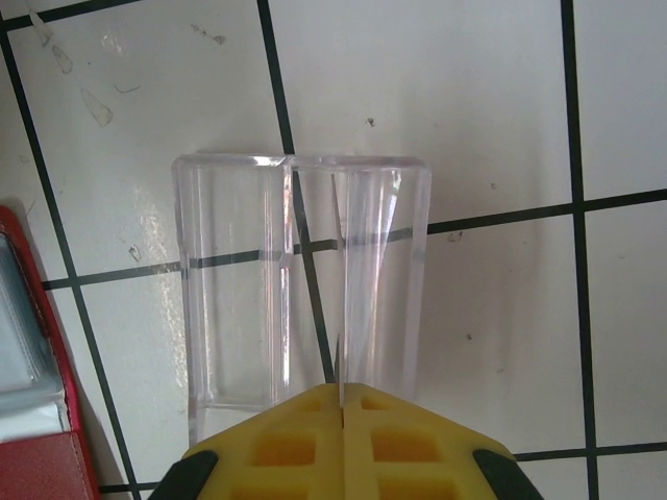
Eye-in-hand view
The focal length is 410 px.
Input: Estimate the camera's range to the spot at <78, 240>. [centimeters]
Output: 16.7 centimeters
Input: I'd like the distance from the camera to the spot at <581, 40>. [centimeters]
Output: 13.6 centimeters
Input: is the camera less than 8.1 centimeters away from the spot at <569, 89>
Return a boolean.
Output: false
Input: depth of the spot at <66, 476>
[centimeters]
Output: 18.4 centimeters
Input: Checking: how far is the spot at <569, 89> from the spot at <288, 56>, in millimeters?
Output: 98 millimeters
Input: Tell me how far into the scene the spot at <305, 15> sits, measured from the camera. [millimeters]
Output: 142 millimeters
